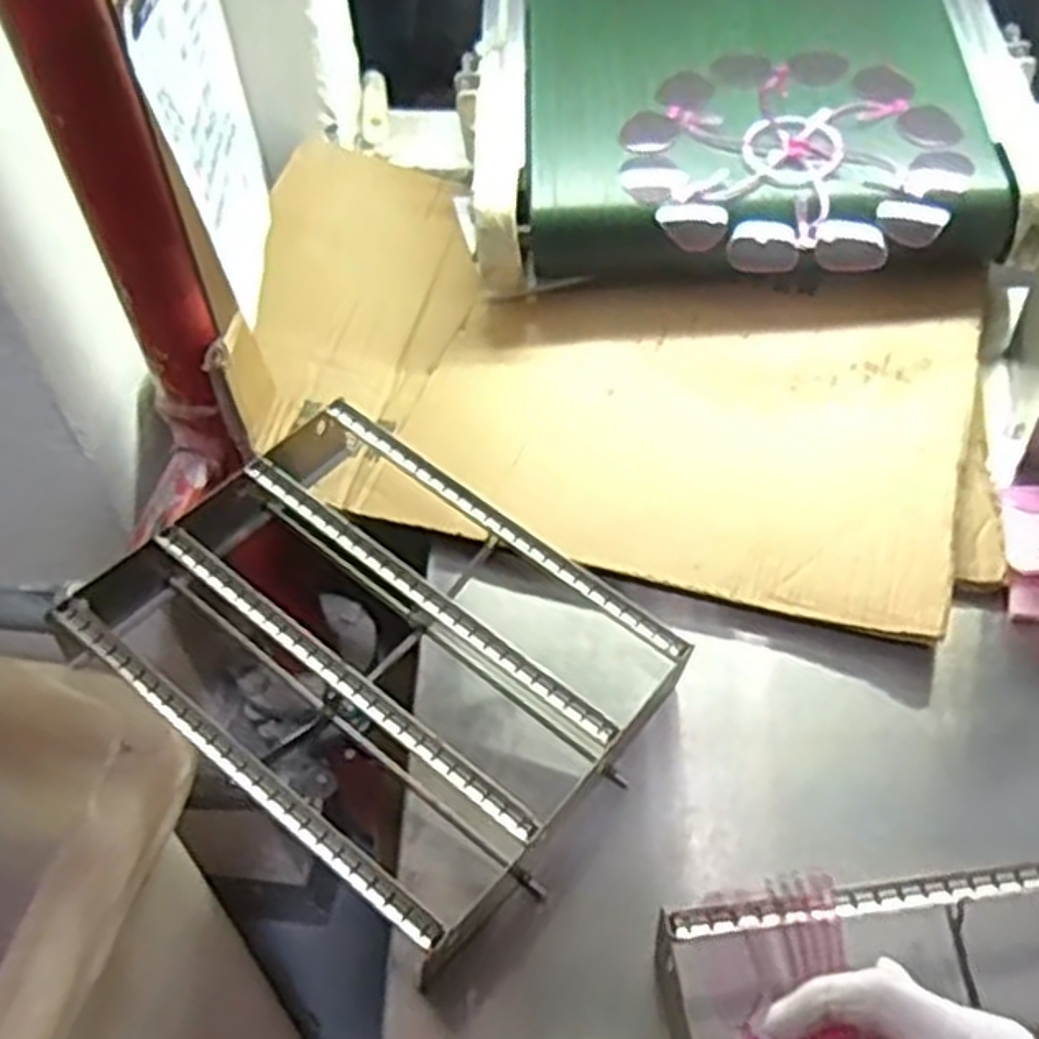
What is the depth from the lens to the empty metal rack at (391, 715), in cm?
67.3
